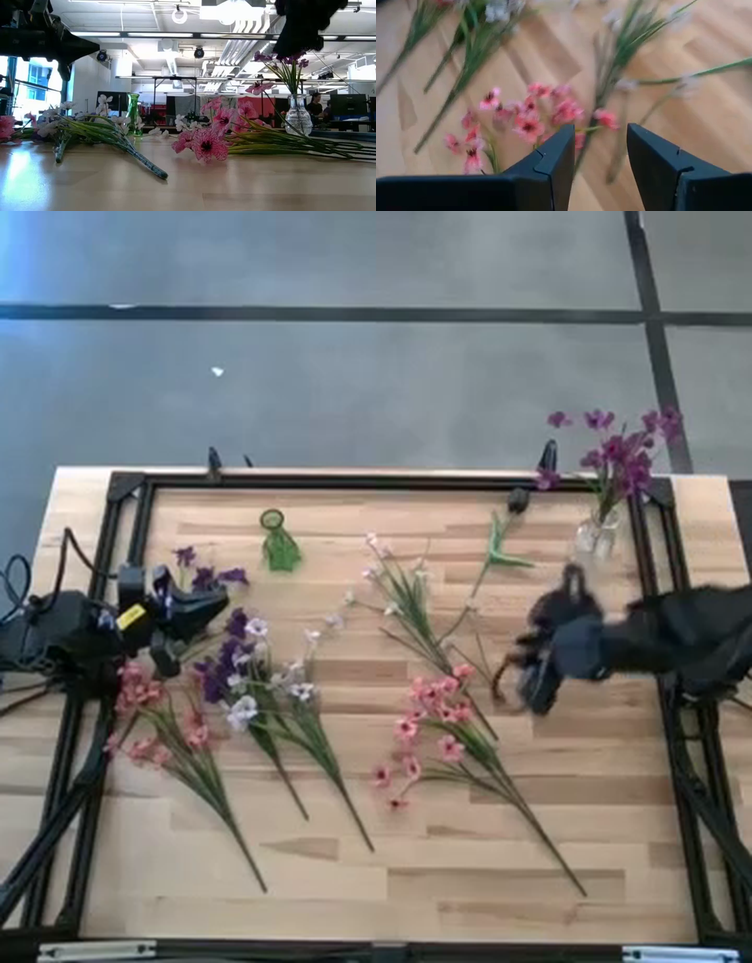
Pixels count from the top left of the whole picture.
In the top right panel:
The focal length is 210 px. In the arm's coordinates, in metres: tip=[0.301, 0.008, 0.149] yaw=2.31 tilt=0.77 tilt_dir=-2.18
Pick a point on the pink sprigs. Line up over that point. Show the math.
Pink sprigs: pixel (528, 118)
Going straight down, the gripper lands at: (620, 160)
Error right in the image ≈ -0.125 m
Error up in the image ≈ 0.059 m
Image right, in the arm's axes = (cos(yaw), sin(yaw)) = (cos(2.31), sin(2.31)) = (-0.674, 0.739)
Image up, in the arm's axes = (-sin(yaw), cos(yaw)) = (-0.739, -0.674)
Move = error right · image right + error up · image up = -0.125 · (-0.674, 0.739) + 0.059 · (-0.739, -0.674) = (0.041, -0.132) m
Goal = tip + move = (0.301, 0.008) + (0.041, -0.132) = (0.342, -0.124) m
Length of the move = √(0.041² + (-0.132)²) = 0.138 m
Lined up to begin with (within 0.02 m)? 0.138 ≥ 0.02, so no
